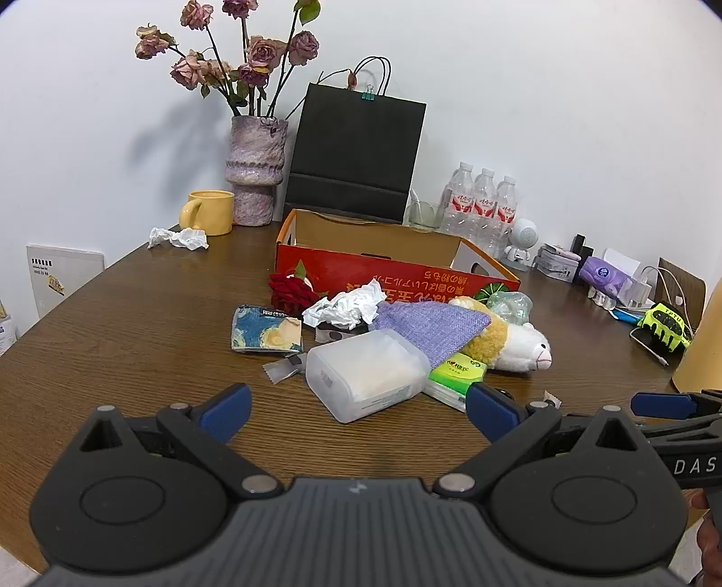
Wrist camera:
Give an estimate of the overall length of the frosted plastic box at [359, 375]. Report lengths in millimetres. At full length, the frosted plastic box at [359, 375] measures close to 96 mm.
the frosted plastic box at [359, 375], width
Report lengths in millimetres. To fit around the frosted plastic box at [359, 375], the fingers should spread 65 mm.
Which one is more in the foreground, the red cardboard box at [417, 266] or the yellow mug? In this photo, of the red cardboard box at [417, 266] and the yellow mug, the one closer to the camera is the red cardboard box.
